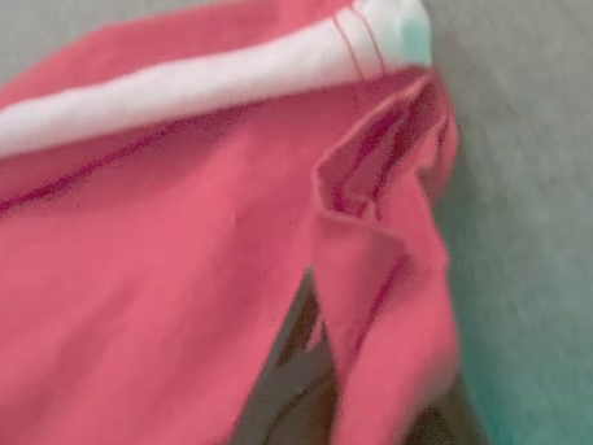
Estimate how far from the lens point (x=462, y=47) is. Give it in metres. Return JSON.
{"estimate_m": 0.150}
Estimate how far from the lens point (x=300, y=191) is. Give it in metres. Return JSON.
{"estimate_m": 0.126}
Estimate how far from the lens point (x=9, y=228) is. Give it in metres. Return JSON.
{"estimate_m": 0.153}
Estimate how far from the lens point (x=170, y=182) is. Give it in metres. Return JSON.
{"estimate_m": 0.141}
